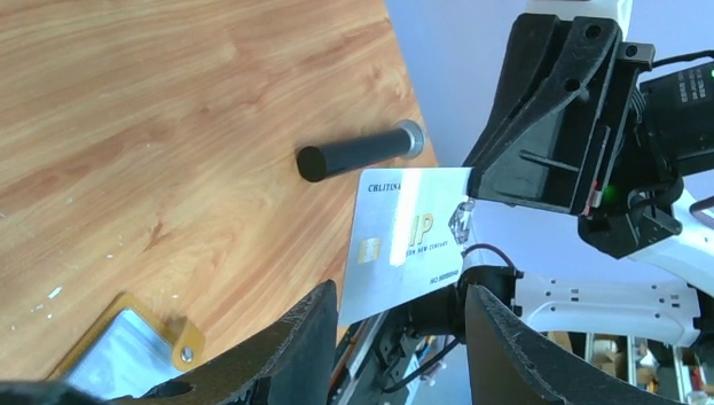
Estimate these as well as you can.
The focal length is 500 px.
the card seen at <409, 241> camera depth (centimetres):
18.4
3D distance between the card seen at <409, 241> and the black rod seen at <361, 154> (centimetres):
35.9
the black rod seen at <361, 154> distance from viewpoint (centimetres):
53.6
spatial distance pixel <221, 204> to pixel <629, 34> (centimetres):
57.8
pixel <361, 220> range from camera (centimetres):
15.9
